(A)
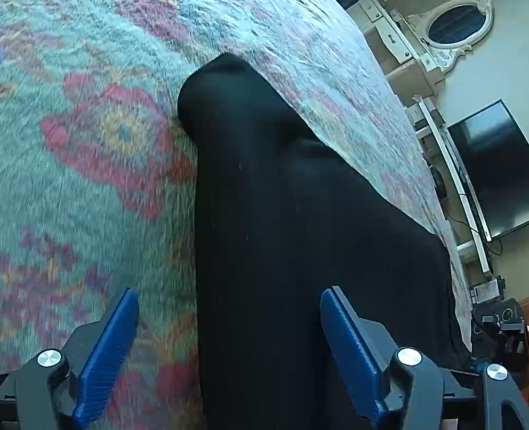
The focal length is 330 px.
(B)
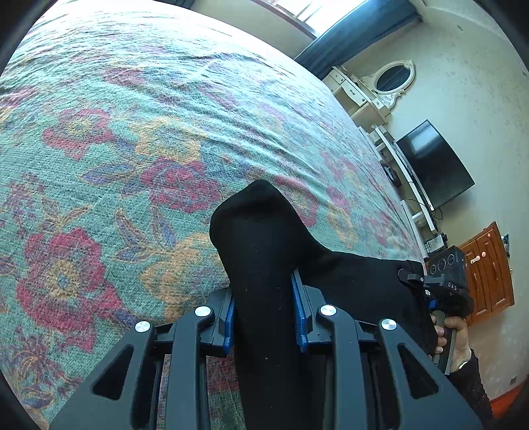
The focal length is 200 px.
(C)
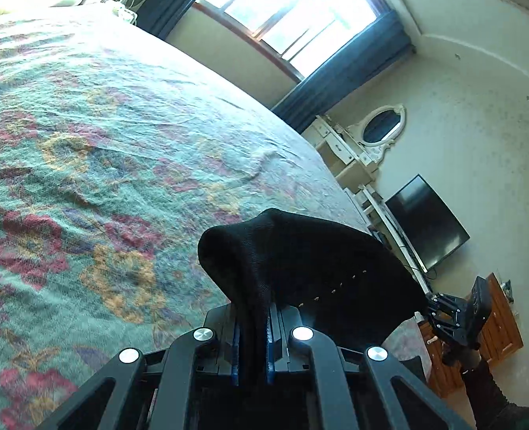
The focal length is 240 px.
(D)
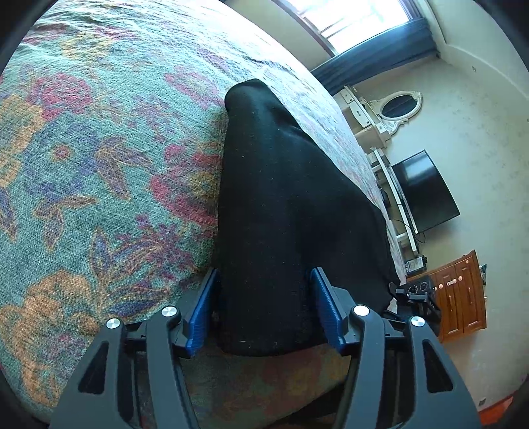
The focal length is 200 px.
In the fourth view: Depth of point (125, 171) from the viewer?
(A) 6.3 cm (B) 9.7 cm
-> B
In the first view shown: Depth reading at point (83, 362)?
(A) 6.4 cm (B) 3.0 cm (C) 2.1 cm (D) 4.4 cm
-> A
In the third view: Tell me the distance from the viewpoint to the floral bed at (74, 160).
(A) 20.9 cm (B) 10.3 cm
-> A
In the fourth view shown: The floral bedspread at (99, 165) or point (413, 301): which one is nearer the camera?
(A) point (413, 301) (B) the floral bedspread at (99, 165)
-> B
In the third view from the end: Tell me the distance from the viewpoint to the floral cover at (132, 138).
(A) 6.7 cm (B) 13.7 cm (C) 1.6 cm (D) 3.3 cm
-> B
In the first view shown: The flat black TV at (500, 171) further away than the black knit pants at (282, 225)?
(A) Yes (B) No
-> A
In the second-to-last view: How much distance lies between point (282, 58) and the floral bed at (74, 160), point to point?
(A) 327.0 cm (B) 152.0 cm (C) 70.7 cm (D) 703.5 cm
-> A
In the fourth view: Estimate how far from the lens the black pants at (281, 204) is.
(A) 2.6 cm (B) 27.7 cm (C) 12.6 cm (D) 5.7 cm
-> C
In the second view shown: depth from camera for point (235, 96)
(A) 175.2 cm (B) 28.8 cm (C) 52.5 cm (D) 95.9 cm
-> B
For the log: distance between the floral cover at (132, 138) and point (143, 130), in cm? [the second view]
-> 1.8 cm
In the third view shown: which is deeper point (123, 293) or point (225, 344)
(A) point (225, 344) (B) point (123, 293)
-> B
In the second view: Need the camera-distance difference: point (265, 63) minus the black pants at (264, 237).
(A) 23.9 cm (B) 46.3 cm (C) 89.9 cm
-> B
